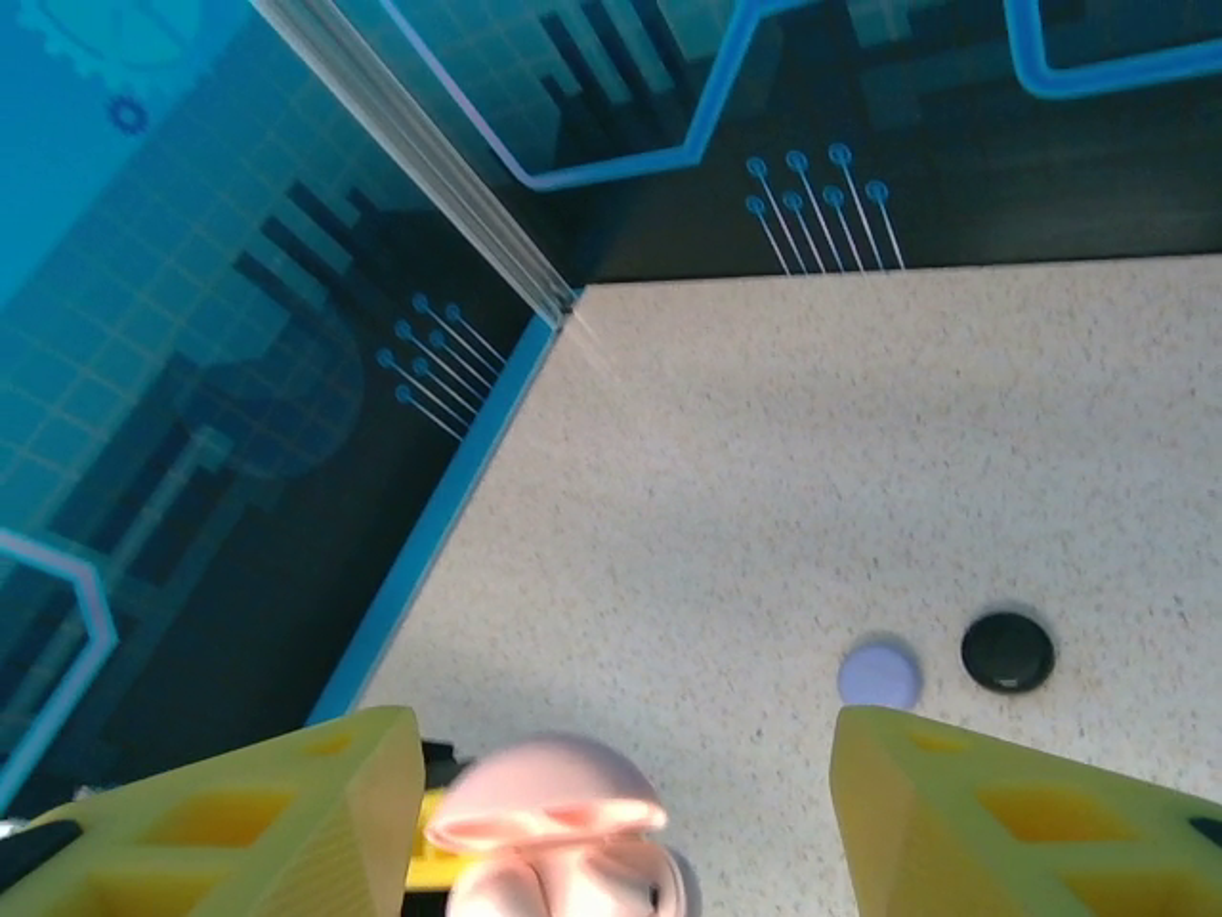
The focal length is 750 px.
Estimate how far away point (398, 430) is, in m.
0.807
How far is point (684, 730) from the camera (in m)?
0.528
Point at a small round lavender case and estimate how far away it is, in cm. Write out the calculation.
Location: (879, 673)
Opposite edges: (839, 670), (921, 675)
Size in pixels = √((921 - 839)² + (675 - 670)²) = 82 px
Actual size ≈ 4.8 cm
Distance = focal length × actual size / size in pixels = 750 × 4.8 / 82 = 43.9 cm
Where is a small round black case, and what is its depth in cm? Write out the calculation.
Location: (1007, 650)
Opposite edges: (974, 677), (1041, 627)
Size in pixels = √((1041 - 974)² + (677 - 627)²) = 84 px
Actual size ≈ 4.8 cm
Distance = focal length × actual size / size in pixels = 750 × 4.8 / 84 = 42.9 cm
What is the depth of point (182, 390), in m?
0.644
